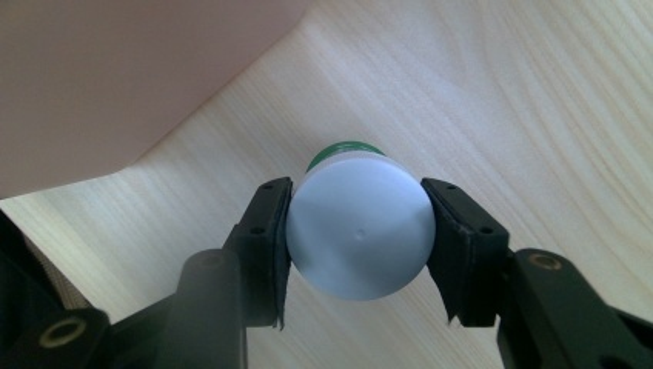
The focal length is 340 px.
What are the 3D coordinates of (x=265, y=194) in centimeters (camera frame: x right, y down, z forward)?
(-1.6, 0.3, 9.2)

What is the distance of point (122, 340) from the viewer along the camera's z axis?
5.9 cm

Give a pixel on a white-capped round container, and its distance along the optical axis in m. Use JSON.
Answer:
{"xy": [358, 226], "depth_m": 0.078}

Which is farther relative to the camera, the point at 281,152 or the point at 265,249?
the point at 281,152

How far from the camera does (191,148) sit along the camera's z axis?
178mm

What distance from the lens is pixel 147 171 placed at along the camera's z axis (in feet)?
0.595

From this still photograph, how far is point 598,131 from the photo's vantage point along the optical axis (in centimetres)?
17.0

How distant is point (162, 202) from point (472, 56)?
0.590 ft

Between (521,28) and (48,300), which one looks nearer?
(521,28)

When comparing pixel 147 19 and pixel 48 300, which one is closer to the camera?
pixel 147 19

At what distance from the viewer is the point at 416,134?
0.568 ft

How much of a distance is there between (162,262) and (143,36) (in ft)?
0.471

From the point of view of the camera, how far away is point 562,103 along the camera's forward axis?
0.168 meters

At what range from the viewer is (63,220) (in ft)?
0.618

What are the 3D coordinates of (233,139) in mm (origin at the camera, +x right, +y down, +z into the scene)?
(-49, -24, 177)

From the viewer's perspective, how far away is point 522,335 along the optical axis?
6.2 centimetres

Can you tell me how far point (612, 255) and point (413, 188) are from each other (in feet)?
0.572

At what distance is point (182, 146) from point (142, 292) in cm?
9.0
